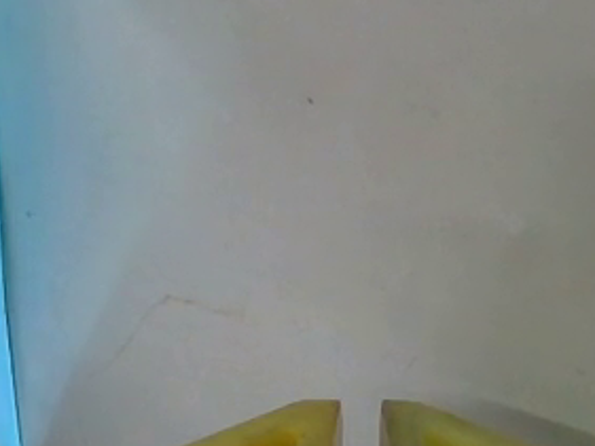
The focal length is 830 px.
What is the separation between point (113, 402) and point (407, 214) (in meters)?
0.097

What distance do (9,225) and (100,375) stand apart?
3.7 cm

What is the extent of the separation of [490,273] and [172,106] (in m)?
0.055

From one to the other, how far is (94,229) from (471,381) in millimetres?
80

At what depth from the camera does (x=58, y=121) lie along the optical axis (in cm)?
15.0

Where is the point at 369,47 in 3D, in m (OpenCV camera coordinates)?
(0.008, -0.020, 0.094)

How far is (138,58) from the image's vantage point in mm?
126

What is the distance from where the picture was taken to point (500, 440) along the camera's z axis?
0.081 meters

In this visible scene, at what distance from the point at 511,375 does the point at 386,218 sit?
0.024m

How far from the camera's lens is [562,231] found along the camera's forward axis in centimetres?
8.6

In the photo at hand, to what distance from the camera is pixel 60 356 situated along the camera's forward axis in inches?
7.26

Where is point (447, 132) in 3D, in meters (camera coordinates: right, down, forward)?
(0.017, -0.010, 0.091)

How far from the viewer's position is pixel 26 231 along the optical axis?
17.4 centimetres

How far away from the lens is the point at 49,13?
0.457 feet

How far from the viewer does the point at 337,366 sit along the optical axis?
4.71 inches

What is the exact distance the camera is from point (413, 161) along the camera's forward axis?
0.315 ft

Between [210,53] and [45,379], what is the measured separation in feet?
0.356

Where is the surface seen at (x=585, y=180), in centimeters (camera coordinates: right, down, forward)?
(2.9, -0.4, 8.2)
